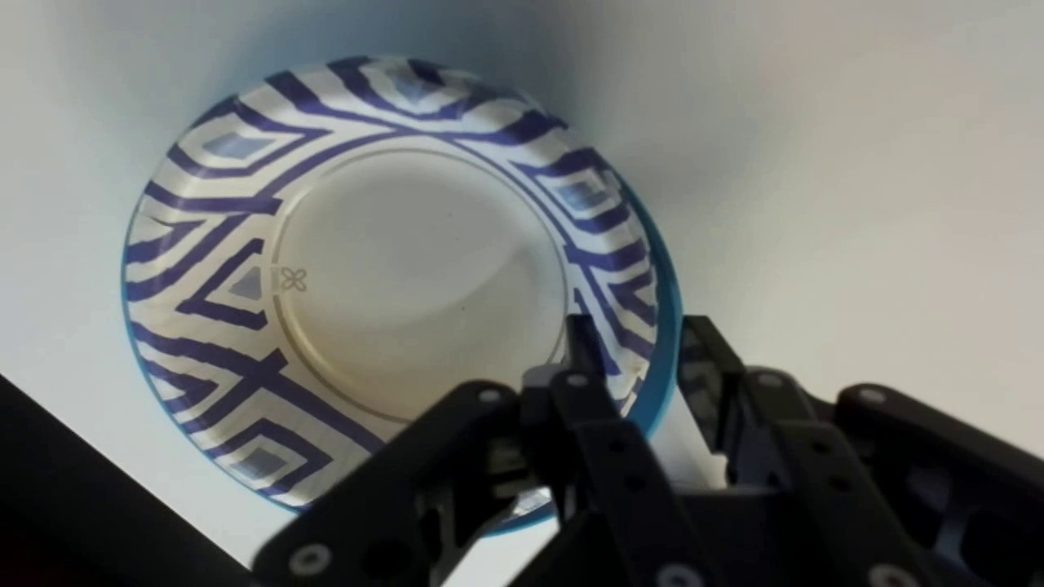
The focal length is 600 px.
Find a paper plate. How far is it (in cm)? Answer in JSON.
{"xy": [382, 222], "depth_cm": 20.0}
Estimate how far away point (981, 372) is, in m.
0.272
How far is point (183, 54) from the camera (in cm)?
20.9
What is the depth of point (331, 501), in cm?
9.1
